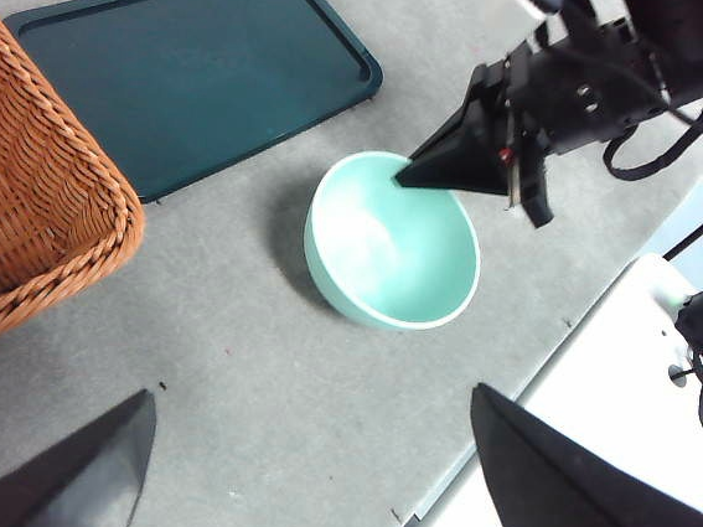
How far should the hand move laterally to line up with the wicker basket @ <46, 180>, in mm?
Approximately 153 millimetres left.

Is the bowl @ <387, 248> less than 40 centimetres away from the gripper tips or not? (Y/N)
Y

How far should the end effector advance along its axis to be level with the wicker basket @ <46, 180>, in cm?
The wicker basket @ <46, 180>: 21.1 centimetres.

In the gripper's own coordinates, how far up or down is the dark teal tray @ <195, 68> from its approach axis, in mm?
Move the gripper 62 millimetres up.

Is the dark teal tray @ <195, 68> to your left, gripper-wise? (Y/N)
Y

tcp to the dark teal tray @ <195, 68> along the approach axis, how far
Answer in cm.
About 34.9 centimetres, forward only.

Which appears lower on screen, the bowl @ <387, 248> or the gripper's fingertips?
The gripper's fingertips are lower in the image.

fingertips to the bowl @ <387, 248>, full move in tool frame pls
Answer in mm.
The gripper should go 52 millimetres right, 62 millimetres down and 292 millimetres forward.

